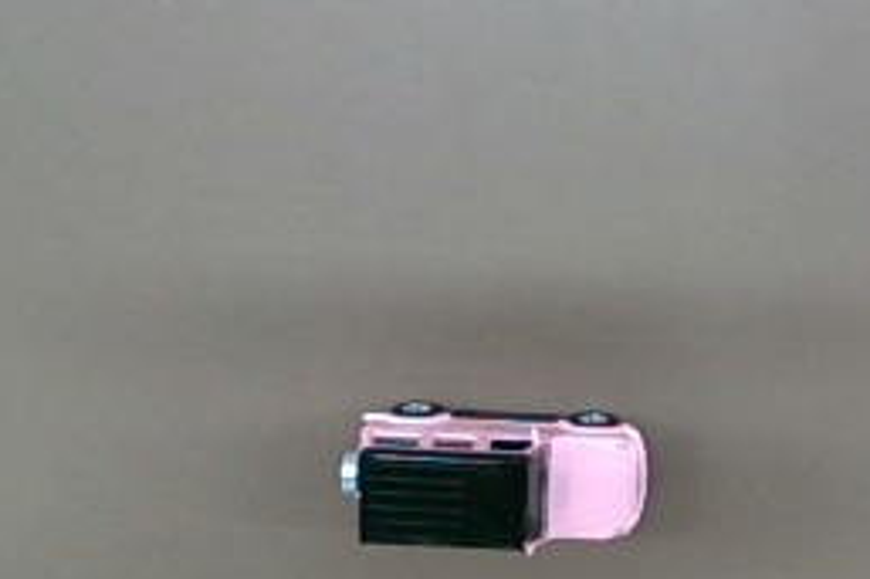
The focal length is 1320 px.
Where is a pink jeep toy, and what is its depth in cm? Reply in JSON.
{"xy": [445, 475], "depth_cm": 55.2}
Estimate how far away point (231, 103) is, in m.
0.59
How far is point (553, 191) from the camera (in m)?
0.59
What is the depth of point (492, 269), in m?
0.59
